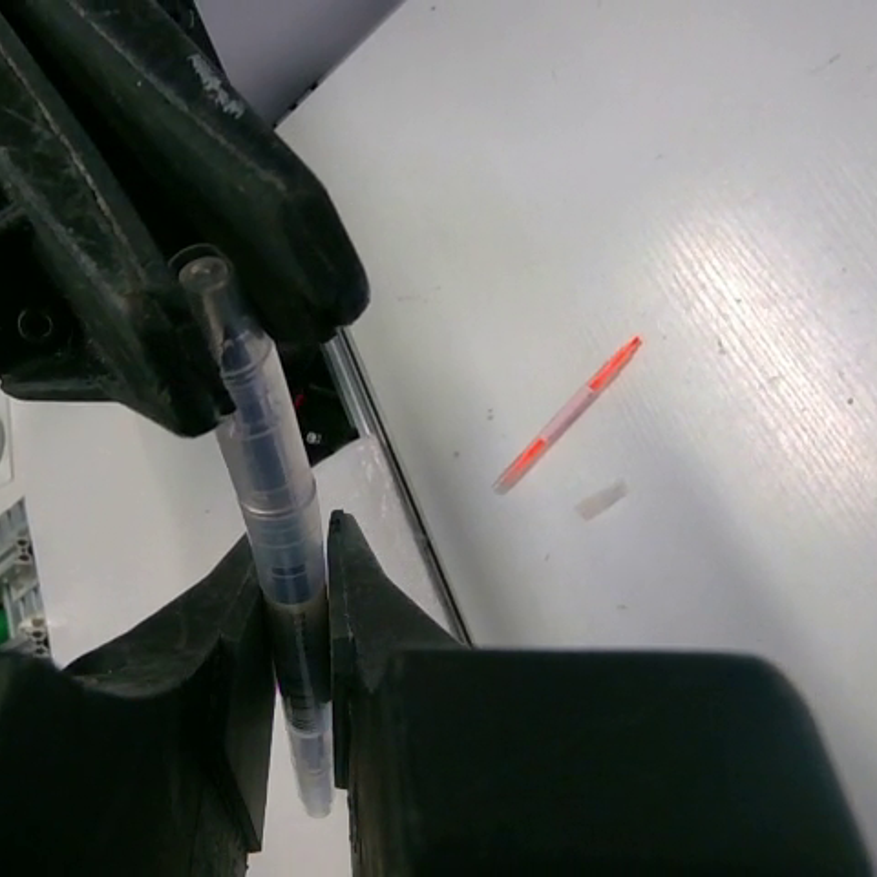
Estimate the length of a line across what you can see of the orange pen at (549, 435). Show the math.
True size: about 14.4 cm
Opposite edges: (498, 490), (640, 338)
Size in pixels = sqrt((640 - 498)^2 + (490 - 338)^2) = 208 px
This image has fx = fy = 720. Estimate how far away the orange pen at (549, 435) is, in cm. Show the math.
Depth = focal length * true size / size in pixels = 720 * 14.4 / 208 = 49.8 cm
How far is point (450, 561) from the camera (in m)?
0.543
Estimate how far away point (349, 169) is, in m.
0.665
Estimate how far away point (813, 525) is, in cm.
40.6
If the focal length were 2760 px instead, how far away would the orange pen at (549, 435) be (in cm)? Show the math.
Depth = focal length * true size / size in pixels = 2760 * 14.4 / 208 = 191.1 cm
